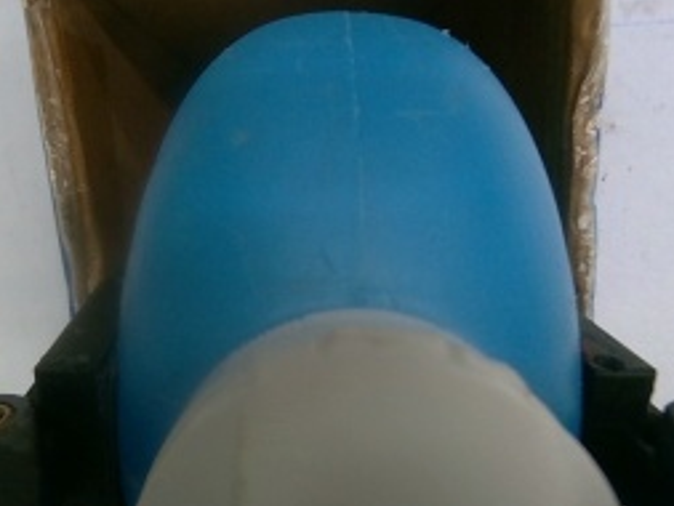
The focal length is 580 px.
(1) What's the distance from my viewpoint to the point at <662, 432>?
Solution: That's 7.5 cm.
(2) Depth to the point at <414, 494>, please.
Solution: 5.0 cm from the camera.
(3) How far away does the point at <398, 249> sit from the point where this was shot?
Solution: That's 7.0 cm.
(4) How far back from the lens is the point at <265, 243>?
Solution: 6.9 cm from the camera.
